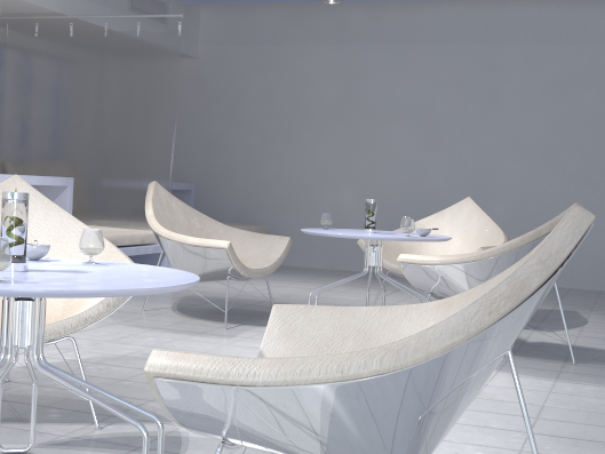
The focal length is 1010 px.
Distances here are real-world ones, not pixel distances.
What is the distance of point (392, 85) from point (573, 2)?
174 centimetres

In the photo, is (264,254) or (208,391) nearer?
(208,391)

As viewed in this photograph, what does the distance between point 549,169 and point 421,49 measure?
1.60 metres

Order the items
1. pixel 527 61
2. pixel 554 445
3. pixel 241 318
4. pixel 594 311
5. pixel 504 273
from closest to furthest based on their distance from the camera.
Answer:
pixel 504 273
pixel 554 445
pixel 241 318
pixel 594 311
pixel 527 61

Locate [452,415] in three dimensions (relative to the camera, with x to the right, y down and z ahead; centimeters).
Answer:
(28, 35, 189)

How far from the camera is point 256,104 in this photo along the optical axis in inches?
390

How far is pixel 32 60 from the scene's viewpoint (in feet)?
25.3

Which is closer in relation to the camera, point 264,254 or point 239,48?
point 264,254

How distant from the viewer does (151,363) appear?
5.72 ft

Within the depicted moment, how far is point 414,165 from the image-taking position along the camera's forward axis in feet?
30.9

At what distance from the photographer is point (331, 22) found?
31.6ft

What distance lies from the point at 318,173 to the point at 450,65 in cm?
158

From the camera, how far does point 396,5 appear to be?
9.44 meters

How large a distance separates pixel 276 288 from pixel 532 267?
5771mm

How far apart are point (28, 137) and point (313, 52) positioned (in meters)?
3.13

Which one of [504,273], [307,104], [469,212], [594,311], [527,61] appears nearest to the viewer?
[504,273]

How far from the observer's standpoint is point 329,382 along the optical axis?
166 cm

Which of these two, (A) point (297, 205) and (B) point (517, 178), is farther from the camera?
(A) point (297, 205)

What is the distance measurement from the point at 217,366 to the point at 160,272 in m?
0.86

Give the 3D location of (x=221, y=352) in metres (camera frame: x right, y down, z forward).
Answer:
(-0.37, 0.57, 4.58)

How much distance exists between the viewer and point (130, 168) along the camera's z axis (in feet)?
24.6

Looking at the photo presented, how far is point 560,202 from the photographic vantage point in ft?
29.6

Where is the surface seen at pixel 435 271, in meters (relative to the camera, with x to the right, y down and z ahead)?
(0.62, 0.21, 4.80)
